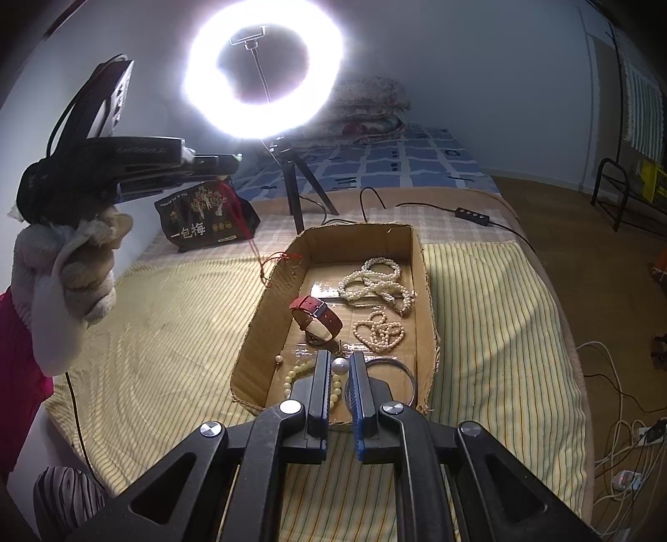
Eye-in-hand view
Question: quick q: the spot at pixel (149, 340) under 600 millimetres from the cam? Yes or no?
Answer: yes

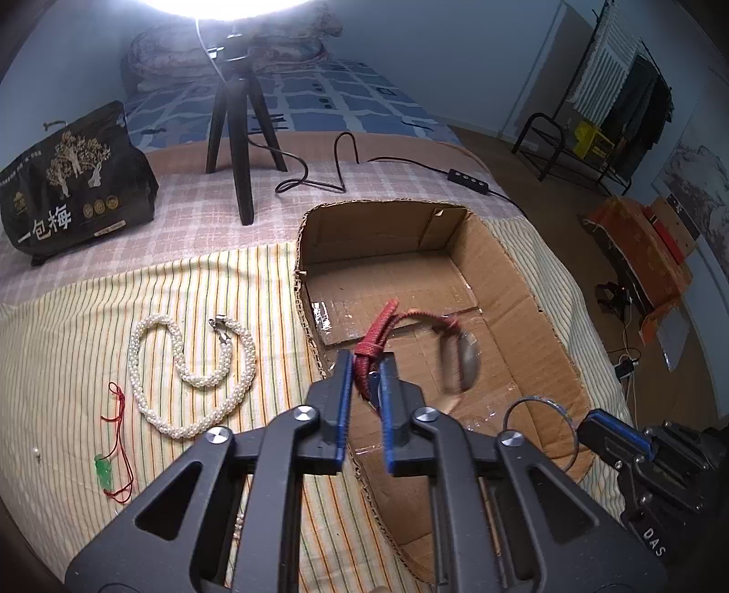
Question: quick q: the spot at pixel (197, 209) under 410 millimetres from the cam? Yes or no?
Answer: yes

